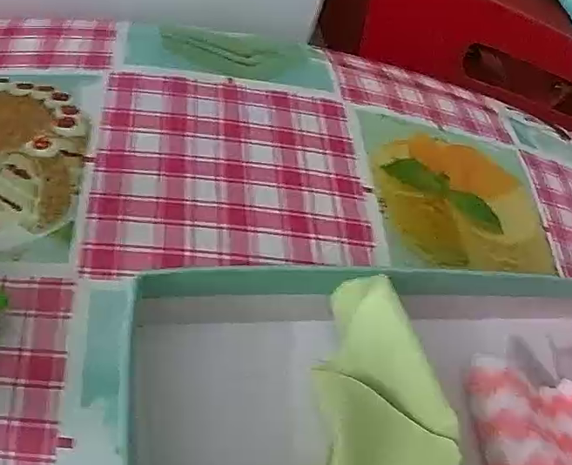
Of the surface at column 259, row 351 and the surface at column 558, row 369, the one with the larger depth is the surface at column 558, row 369.
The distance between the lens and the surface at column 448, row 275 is 7.8 inches.
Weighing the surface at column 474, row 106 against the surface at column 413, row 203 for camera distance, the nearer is the surface at column 413, row 203.
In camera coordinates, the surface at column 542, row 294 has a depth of 8.7 inches.
